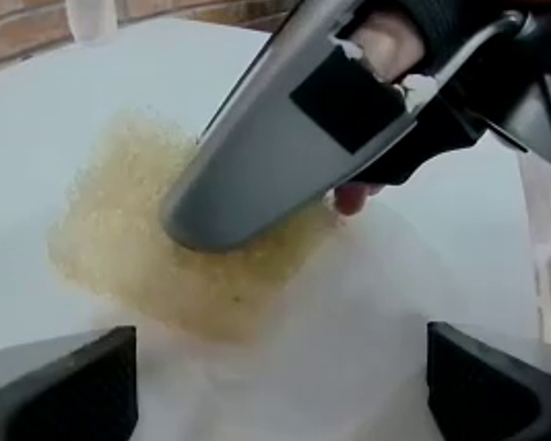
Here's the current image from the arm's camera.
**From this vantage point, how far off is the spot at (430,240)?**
16.1cm.

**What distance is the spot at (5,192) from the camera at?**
16.8cm.

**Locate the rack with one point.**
I can't spot any rack.

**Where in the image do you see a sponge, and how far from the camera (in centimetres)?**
(133,244), 11.2cm

